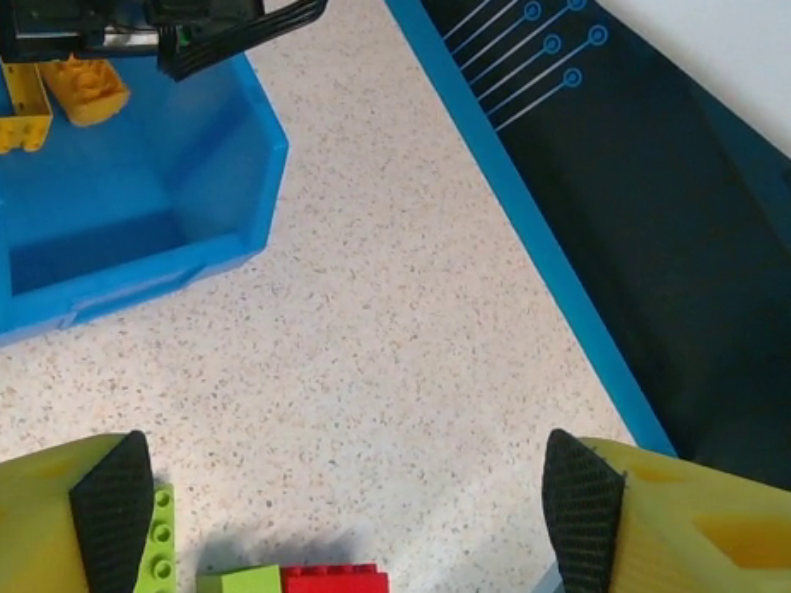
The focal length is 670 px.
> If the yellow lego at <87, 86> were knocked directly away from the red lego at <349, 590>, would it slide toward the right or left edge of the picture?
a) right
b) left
b)
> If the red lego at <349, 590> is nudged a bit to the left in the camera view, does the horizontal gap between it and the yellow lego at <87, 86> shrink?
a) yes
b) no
a)
